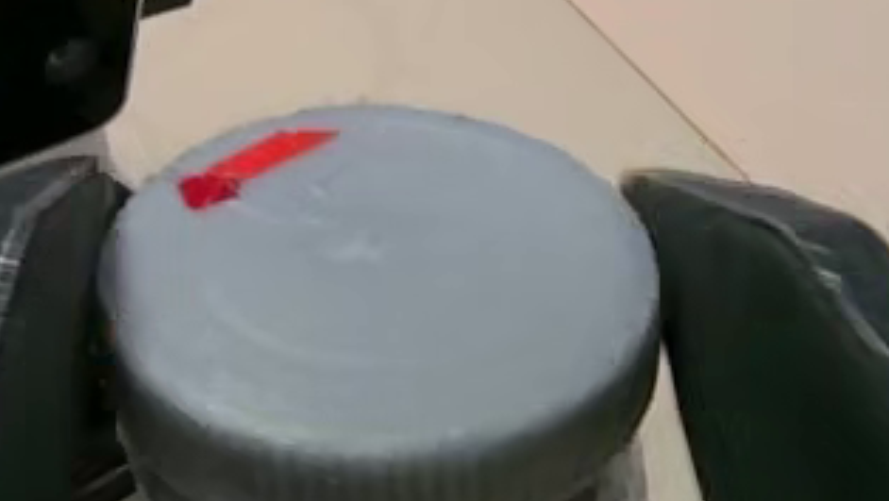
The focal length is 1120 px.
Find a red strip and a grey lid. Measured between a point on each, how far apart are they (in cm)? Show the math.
Red strip: pixel (205, 191), depth: about 10.0 cm
Grey lid: pixel (389, 346), depth: about 8.4 cm
Offset in the image plane: about 1.8 cm
Depth offset = 10.0 - 8.4 = 1.6 cm
Total distance = sqrt(offset in the image plane^2 + depth offset^2) = sqrt(1.8^2 + 1.6^2) = 2.4 cm
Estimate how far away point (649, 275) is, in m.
0.09
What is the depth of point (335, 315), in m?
0.09
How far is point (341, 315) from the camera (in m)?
0.09
